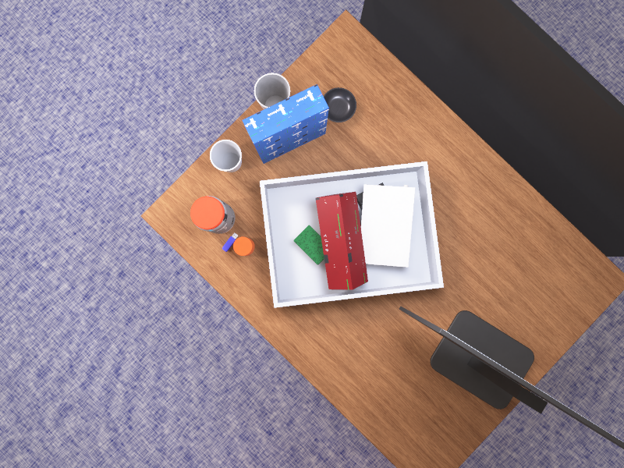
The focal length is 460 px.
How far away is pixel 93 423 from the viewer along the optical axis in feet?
6.362

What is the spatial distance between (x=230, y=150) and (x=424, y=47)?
0.590m

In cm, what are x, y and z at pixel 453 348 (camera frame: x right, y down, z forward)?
(35.0, 28.2, 113.9)

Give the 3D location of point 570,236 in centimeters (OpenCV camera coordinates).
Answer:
(65.2, 0.7, 116.4)

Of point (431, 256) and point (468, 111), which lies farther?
point (468, 111)

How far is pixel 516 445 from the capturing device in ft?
6.384

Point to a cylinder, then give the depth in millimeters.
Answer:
(243, 246), 1104 millimeters

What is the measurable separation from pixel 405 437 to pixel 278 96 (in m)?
0.911

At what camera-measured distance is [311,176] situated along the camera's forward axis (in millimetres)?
1092

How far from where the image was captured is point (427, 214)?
1.115m

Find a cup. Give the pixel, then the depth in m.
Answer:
(271, 90), 1.141 m

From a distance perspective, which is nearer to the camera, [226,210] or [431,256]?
[226,210]

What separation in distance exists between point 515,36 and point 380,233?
1.652 ft

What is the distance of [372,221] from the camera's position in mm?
1106

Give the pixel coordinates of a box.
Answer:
[342, 241]

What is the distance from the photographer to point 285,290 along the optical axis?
1.150 metres

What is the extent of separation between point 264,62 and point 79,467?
6.204ft

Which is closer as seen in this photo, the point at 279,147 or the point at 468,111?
the point at 279,147

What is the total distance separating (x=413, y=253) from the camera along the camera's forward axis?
3.795 feet

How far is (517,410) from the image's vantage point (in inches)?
76.88
